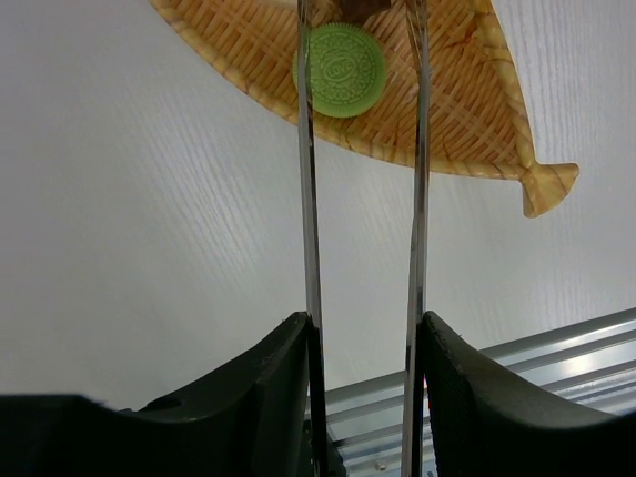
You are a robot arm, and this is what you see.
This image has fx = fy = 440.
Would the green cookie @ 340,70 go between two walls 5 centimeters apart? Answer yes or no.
yes
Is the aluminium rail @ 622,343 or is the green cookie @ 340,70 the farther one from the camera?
the aluminium rail
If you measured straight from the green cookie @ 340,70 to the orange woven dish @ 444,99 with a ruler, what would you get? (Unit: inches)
around 2.1 inches
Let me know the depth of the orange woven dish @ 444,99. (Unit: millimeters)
around 217 millimeters
